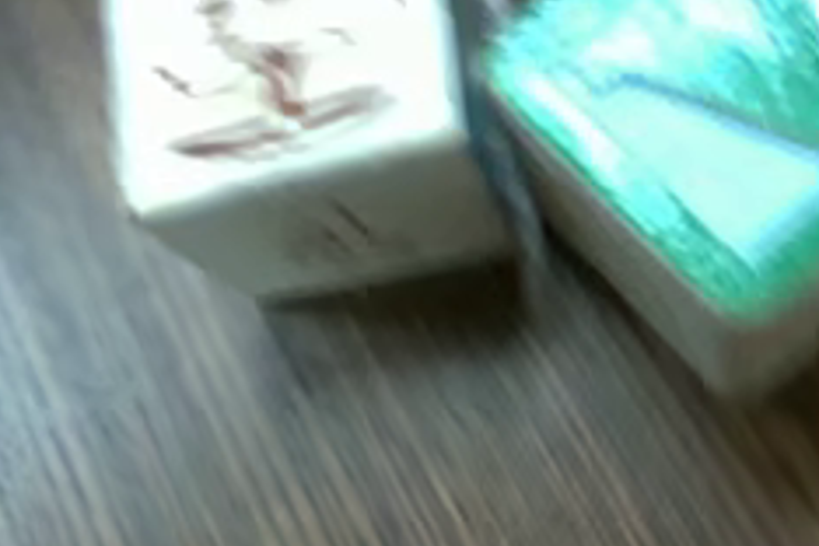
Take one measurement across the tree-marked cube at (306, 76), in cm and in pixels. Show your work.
Actual span: about 3.1 cm
Edges: (112, 119), (457, 43)
Apparent span = sqrt((457 - 112)^2 + (119 - 43)^2) = 353 px
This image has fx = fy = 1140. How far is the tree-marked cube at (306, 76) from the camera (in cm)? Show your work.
Distance from the camera = focal length * actual span / apparent span = 1140 * 3.1 / 353 = 10.0 cm
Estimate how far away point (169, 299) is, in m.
0.131
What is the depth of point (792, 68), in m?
0.080
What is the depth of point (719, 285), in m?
0.079
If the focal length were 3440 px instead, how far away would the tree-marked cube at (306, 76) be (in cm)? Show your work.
Distance from the camera = focal length * actual span / apparent span = 3440 * 3.1 / 353 = 30.2 cm
